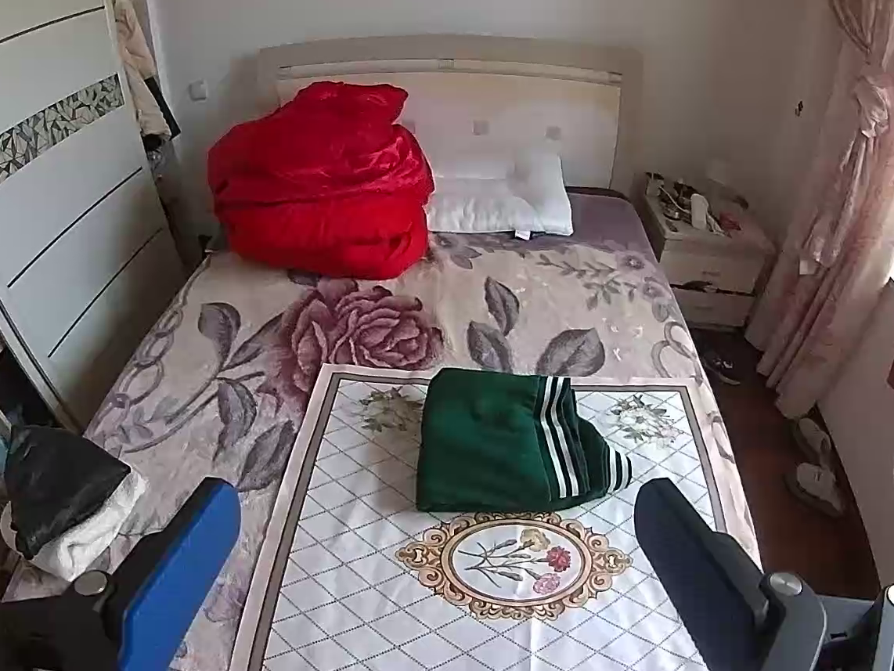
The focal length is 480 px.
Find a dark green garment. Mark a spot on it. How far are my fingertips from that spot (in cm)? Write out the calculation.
Where the fingertips would meet: pixel (431, 459), depth ≈ 13.1 cm
Dark green garment: pixel (513, 443), depth ≈ 83.8 cm
Forward = object depth - fingertip depth = 83.8 - 13.1 = 70.7 cm
Right of the fingertips ≈ 14.6 cm
Down from the fingertips ≈ 16.1 cm
Total distance = sqrt(forward^2 + right^2 + down^2) = sqrt(70.7^2 + 14.6^2 + 16.1^2) = 74.0 cm
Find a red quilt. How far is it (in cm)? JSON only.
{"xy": [322, 185], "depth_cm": 117.3}
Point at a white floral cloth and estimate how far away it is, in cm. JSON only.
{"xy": [431, 654], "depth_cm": 58.8}
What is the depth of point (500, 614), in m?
0.636
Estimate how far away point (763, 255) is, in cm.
147.5
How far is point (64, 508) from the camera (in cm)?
60.5
